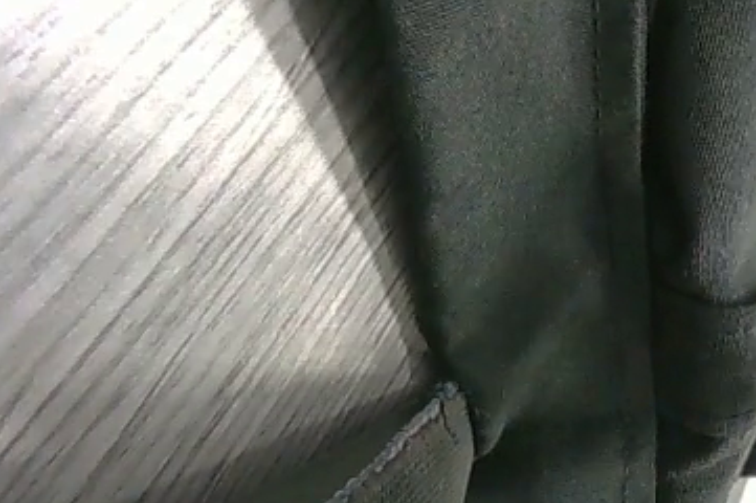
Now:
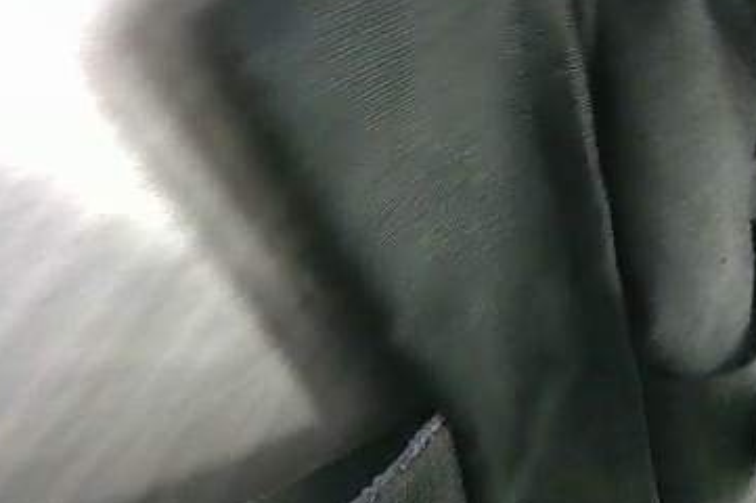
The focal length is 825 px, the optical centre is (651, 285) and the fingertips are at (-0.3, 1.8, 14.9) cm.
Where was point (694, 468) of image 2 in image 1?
[713, 393]
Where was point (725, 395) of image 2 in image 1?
[752, 325]
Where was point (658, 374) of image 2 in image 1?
[688, 296]
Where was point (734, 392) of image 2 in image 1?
out of view
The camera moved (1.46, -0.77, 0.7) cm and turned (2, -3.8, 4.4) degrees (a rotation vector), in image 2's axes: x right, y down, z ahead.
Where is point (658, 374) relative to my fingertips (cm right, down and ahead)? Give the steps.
Same point in image 1: (688, 296)
Lens distortion: small
Corrected for the turn = (688, 296) rotated by (-2, 3.8, -4.4) degrees = (745, 320)
Parallax in x = 745 - 658 = 87 px
Pixels from centre = 745 - 651 = 94 px
Depth = (focal length * move right - pixels from centre * move ahead) / parallax = (825 * 1.46 - 94 * 0.7) / 87 = (1204.5 - 65.8) / 87 = 1138.7 / 87 = 13.1 cm
Right of the camera = (x - centre x) * depth / focal length = (658 - 651) * 13.1 / 825 = 0.1 cm
Down from the camera = (y - centre y) * depth / focal length = (374 - 285) * 13.1 / 825 = 1.4 cm
From the fingertips = (right, down, depth) - fingertips = (0.1, 1.4, 13.1) - (-0.3, 1.8, 14.9) = (0.4, -0.4, -1.8) cm
Would the fingertips close on that exact spot? maybe
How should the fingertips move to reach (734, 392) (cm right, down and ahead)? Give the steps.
Same point in image 1: out of view, so can't triangulate
Estimated depth ~ 14.6 cm
Right of the camera = (x - centre x) * depth / focal length = (734 - 651) * 14.6 / 825 = 1.5 cm
Down from the camera = (y - centre y) * depth / focal length = (392 - 285) * 14.6 / 825 = 1.9 cm
From the fingertips = (right, down, depth) - fingertips = (1.5, 1.9, 14.6) - (-0.3, 1.8, 14.9) = (1.8, 0.1, -0.3) cm
Would the fingertips close on that exact spot? yes
